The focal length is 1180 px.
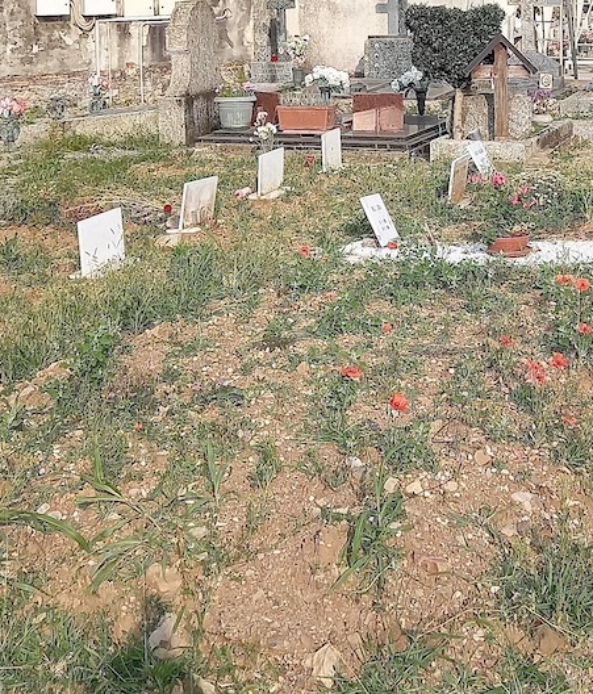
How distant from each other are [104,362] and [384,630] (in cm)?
255

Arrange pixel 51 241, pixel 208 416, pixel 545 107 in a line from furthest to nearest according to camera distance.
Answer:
pixel 545 107 > pixel 51 241 > pixel 208 416

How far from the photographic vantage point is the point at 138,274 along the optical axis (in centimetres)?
805

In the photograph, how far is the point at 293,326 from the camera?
273 inches

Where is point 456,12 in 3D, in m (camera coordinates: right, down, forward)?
(2.76, -5.77, 19.91)

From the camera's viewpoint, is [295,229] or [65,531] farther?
[295,229]

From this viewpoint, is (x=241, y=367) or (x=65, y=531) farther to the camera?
(x=241, y=367)

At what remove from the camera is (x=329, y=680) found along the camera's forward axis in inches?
159

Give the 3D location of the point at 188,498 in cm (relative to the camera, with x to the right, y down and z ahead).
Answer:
(-44, 62, 498)

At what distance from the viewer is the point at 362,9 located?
2137 centimetres

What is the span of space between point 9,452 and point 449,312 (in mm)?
2853

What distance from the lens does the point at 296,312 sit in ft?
23.7

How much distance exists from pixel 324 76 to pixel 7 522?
13.0 m

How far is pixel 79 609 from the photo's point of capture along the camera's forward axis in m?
4.41

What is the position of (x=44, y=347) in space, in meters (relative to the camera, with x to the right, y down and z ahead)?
(-1.38, 0.00, 6.56)

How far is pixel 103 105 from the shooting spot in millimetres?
16991

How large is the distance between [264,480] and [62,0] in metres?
16.4

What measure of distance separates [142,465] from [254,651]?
4.42 feet

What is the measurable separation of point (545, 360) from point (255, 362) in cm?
154

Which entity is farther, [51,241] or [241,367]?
[51,241]

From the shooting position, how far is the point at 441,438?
543 cm

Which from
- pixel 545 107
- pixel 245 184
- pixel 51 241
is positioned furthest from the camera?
pixel 545 107

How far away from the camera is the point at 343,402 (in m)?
5.74
